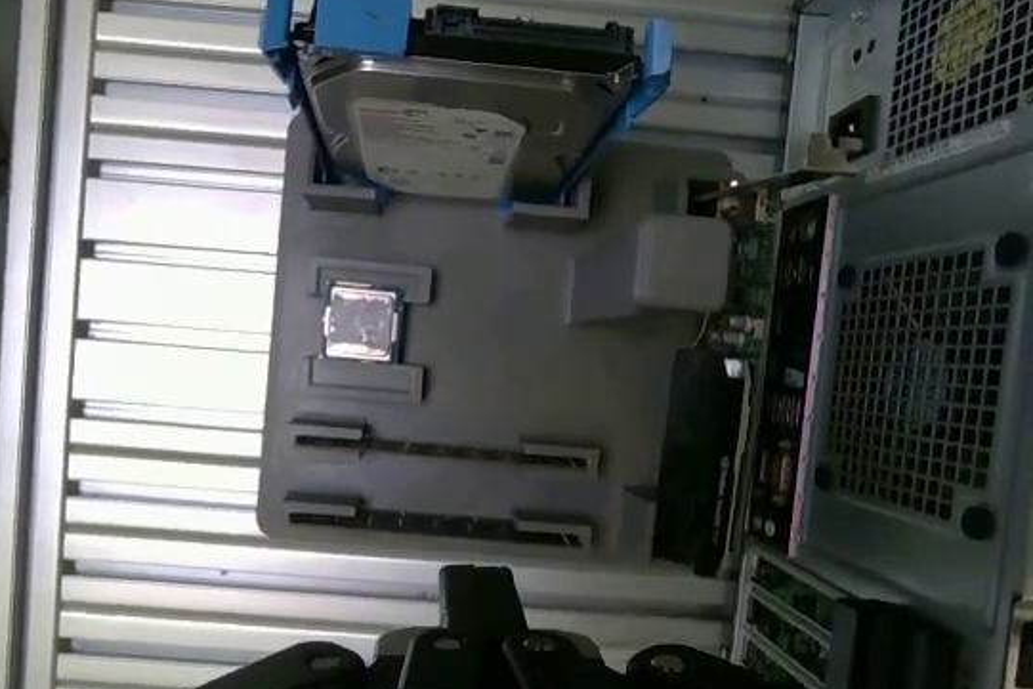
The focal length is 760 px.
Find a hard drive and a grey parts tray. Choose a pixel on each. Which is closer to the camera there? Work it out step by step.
Hard drive: at (445, 104), depth ≈ 24.1 cm
Grey parts tray: at (508, 422), depth ≈ 36.8 cm
Depths: 24.1 < 36.8
Answer: hard drive
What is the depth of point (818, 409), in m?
0.318
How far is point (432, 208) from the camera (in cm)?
36.2
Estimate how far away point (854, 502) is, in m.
0.288
